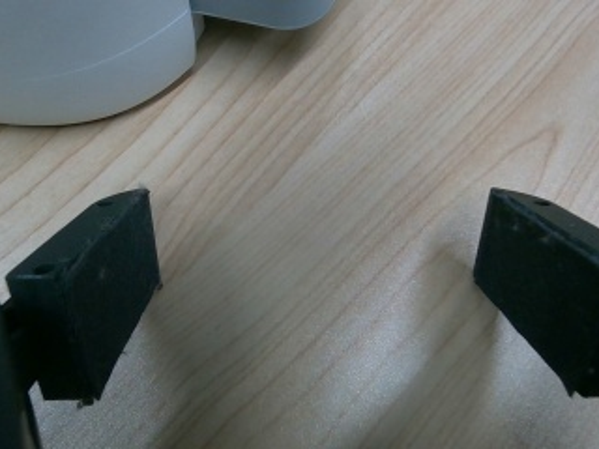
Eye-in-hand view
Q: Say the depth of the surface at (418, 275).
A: 0.103 meters
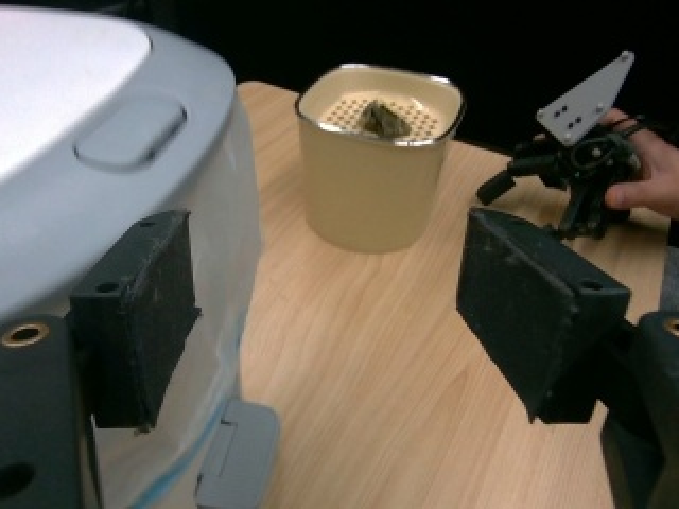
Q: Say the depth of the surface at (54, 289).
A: 0.096 meters
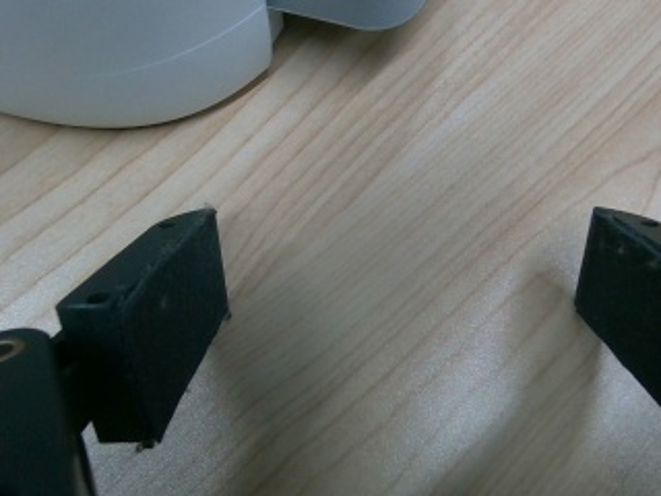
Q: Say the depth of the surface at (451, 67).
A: 0.129 meters
